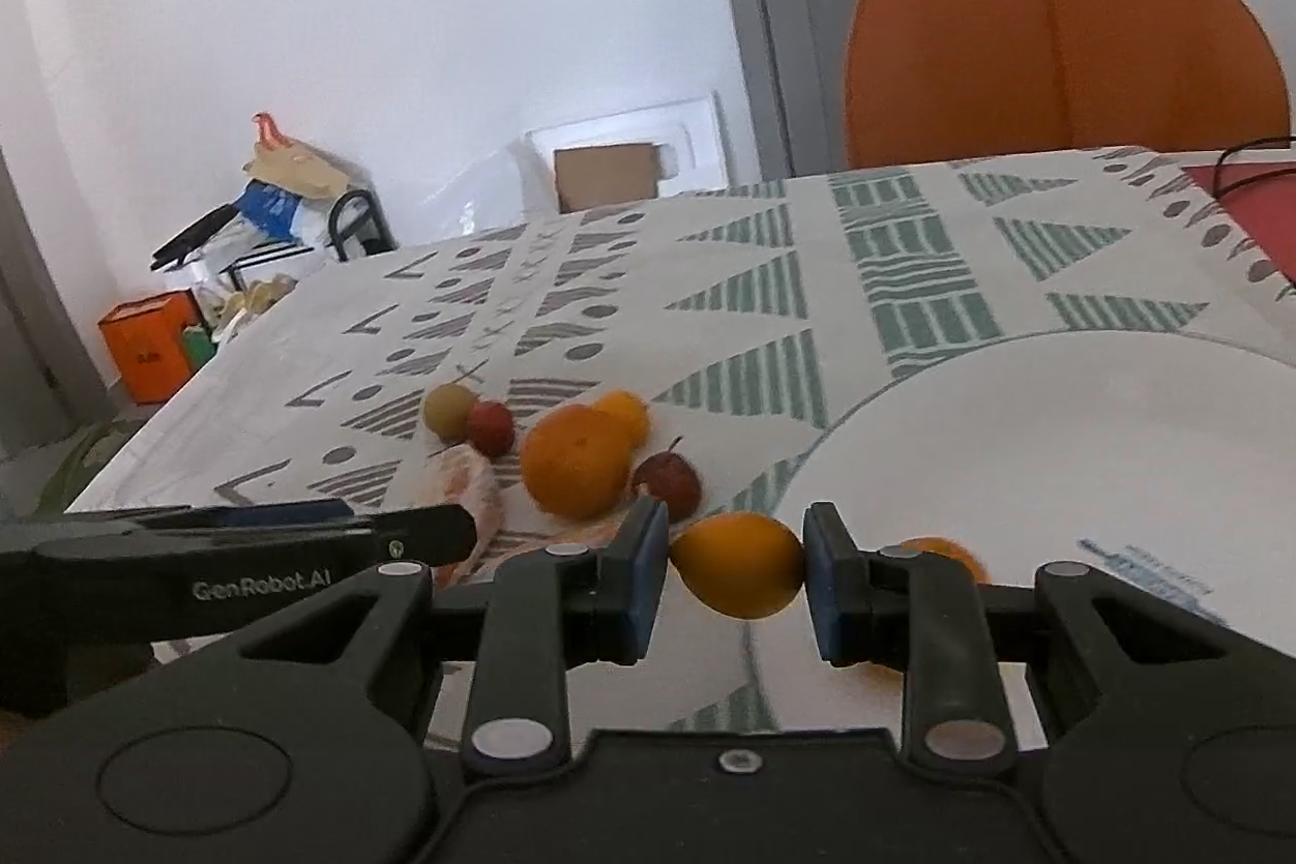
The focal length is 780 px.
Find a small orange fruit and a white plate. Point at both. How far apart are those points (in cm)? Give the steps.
Small orange fruit: at (737, 565), depth: about 12.0 cm
White plate: at (1185, 436), depth: about 23.0 cm
Offset across the image: about 15.1 cm
Depth offset = 23.0 - 12.0 = 11.0 cm
Straight-line distance = sqrt(offset across the image^2 + depth offset^2) = sqrt(15.1^2 + 11.0^2) = 18.7 cm
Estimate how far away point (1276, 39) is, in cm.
93.0
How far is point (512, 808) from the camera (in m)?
0.048
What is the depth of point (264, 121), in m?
1.729
